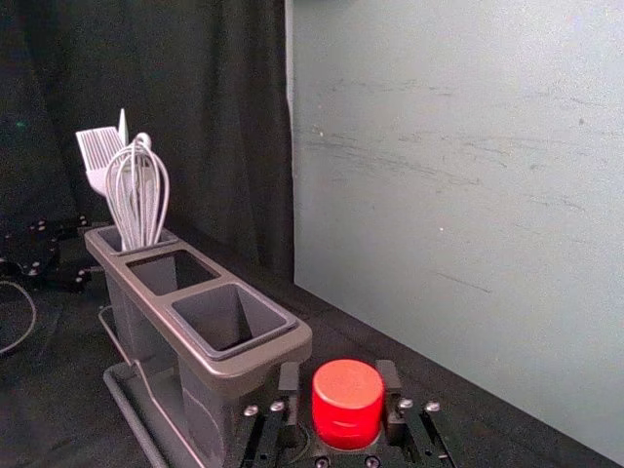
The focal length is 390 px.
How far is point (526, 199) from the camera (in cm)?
60.2
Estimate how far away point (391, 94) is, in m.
0.731
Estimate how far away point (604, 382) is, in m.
0.585
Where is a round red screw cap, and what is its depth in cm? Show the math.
Location: (347, 387)
Endpoints: (344, 448), (350, 360)
Size in the image = √((350 - 344)² + (448 - 360)²) = 88 px
Physical size ≈ 2.9 cm
Distance from the camera = focal length · physical size / size in the image = 390 · 2.9 / 88 = 12.9 cm
